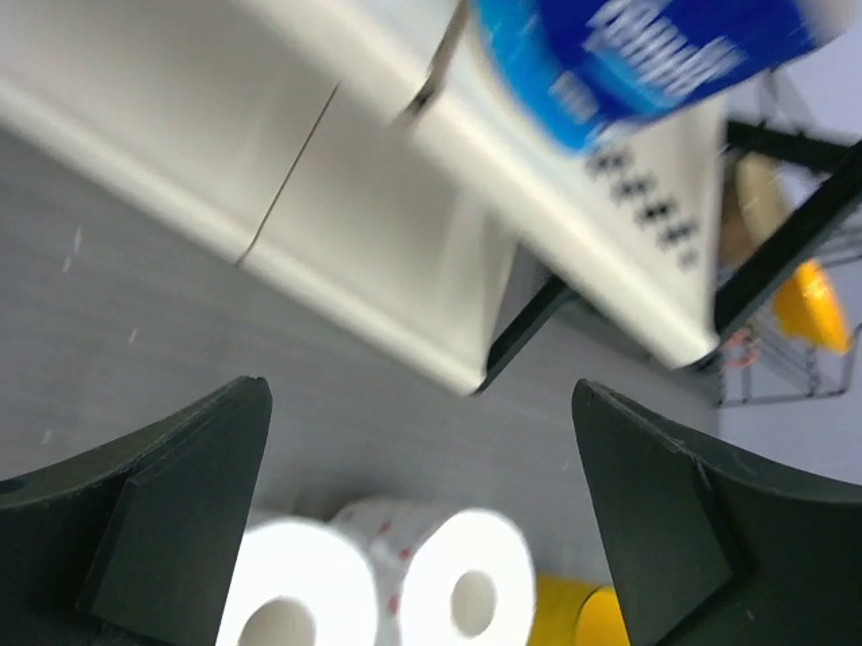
- Which direction in the camera image, left or right, would you advise sending the gripper so it ends up farther from the yellow cup @ (579,613)?
= left
- Is it true that the yellow cup @ (579,613) is anywhere but the left half of the image?
= yes
